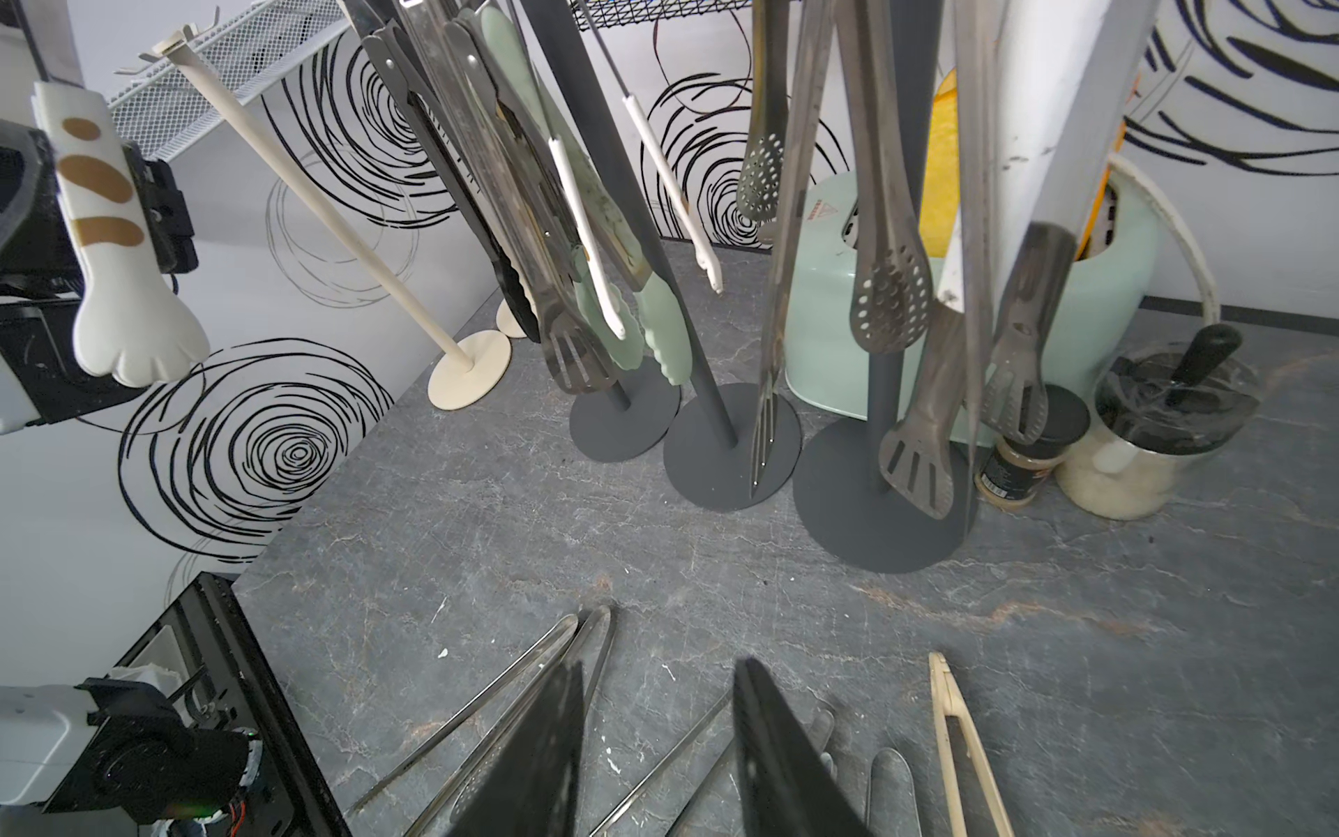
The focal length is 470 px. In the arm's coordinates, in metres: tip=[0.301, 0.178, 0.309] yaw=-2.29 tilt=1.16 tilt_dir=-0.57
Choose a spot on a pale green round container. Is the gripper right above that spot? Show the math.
Pale green round container: pixel (1109, 280)
Going straight down, the gripper lands at: (800, 780)
Error right in the picture ≈ 0.219 m
Error up in the picture ≈ 0.202 m
Picture right, in the arm's axes = (cos(yaw), sin(yaw)) = (cos(-2.29), sin(-2.29)) = (-0.659, -0.752)
Picture up, in the arm's axes = (-sin(yaw), cos(yaw)) = (0.752, -0.659)
Move = error right × picture right + error up × picture up = 0.219 × (-0.659, -0.752) + 0.202 × (0.752, -0.659) = (0.008, -0.298) m
Goal = tip + move = (0.301, 0.178) + (0.008, -0.298) = (0.309, -0.120) m
Length of the move = √(0.008² + (-0.298)²) = 0.298 m
Lined up (within 0.02 m)? 0.298 ≥ 0.02, so no
